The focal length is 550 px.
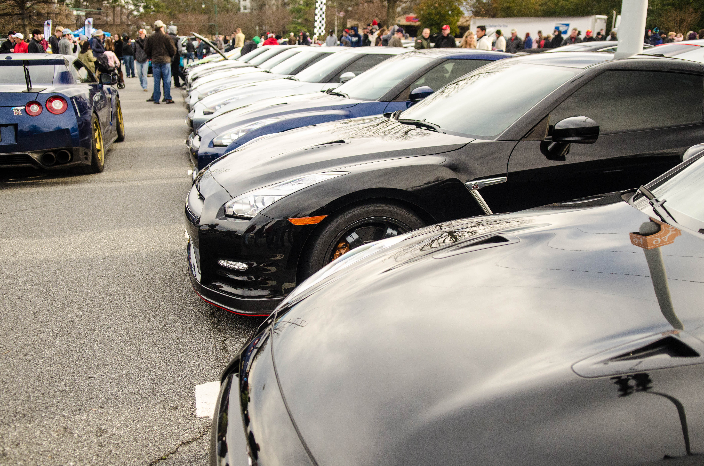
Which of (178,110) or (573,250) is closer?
(573,250)

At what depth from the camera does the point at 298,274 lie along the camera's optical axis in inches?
116

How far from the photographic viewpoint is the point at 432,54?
5598mm

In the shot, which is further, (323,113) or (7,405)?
(323,113)

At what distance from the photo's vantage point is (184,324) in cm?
322

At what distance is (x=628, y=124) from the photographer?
3.40 meters

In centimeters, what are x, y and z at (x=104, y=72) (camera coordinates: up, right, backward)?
(407, -626, -1391)

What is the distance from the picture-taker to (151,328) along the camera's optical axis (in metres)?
3.17

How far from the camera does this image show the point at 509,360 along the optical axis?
1.27m

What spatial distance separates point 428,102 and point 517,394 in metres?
3.30

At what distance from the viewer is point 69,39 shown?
20.6 meters

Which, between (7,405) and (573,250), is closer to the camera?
(573,250)

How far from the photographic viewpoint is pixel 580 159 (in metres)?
3.25

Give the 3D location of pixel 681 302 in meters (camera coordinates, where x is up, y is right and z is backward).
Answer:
(-0.17, 0.80, -1.34)

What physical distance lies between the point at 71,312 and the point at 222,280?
1092mm

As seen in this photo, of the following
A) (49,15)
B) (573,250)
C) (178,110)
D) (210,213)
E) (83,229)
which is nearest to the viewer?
(573,250)

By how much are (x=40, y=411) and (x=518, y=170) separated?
2.71 meters

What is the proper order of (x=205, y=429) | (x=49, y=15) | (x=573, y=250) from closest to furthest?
(x=573, y=250) → (x=205, y=429) → (x=49, y=15)

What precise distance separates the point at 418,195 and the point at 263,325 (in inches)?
55.5

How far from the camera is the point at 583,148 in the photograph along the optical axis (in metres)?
3.27

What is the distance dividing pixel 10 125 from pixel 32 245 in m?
2.14

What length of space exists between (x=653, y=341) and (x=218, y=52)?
17.9m

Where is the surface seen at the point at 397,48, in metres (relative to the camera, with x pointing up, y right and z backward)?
(2.59, 0.63, -7.71)
